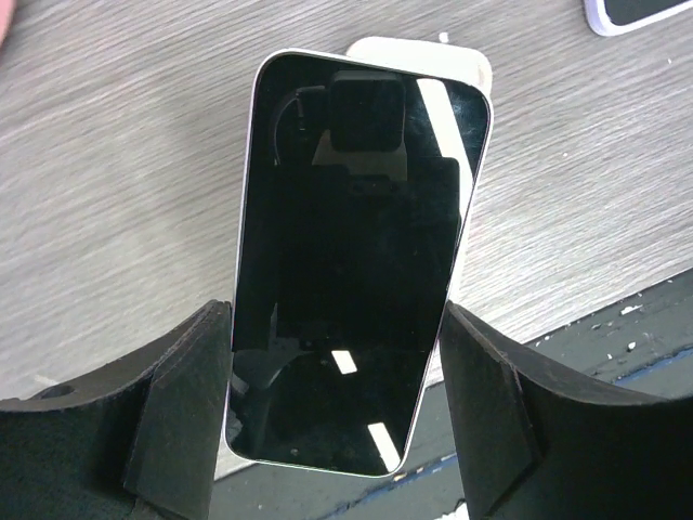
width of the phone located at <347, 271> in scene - 3 in
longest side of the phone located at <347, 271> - 8 in
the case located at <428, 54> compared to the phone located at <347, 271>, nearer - the phone
